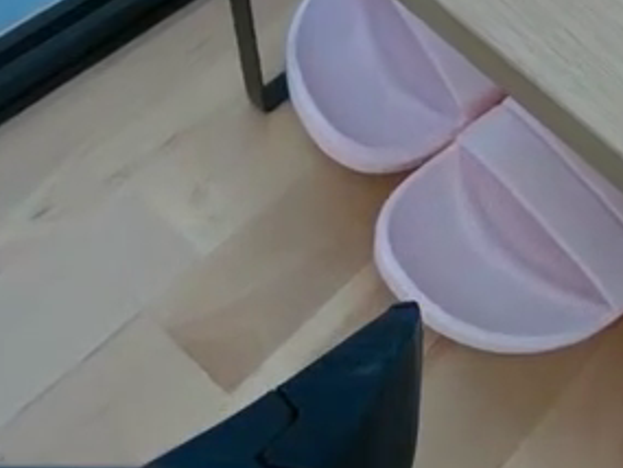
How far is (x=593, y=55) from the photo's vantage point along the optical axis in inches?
5.70

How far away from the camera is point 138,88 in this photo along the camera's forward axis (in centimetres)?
33.0

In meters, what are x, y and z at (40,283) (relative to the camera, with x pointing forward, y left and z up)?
(0.295, 0.099, -0.018)

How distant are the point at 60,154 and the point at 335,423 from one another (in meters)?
0.270

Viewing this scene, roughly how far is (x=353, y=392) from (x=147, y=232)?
23.6cm

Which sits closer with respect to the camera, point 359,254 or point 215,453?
point 215,453

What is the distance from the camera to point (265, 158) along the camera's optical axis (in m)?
0.317

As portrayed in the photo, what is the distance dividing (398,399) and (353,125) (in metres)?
0.200

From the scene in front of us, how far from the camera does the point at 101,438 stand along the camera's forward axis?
10.78 inches

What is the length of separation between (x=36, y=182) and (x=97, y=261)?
4.3 centimetres

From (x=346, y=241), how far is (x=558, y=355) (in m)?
0.102

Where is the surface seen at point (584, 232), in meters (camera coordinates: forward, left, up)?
(0.267, -0.108, 0.000)

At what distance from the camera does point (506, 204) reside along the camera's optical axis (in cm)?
27.4

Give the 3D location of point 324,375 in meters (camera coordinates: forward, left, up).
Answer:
(0.083, -0.002, -0.016)

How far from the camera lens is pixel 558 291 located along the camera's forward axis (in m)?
0.265

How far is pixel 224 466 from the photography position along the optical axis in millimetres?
65

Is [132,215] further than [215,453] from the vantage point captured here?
Yes

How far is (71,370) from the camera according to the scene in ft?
0.928

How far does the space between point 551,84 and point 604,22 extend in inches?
0.88

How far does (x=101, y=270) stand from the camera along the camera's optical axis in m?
0.297
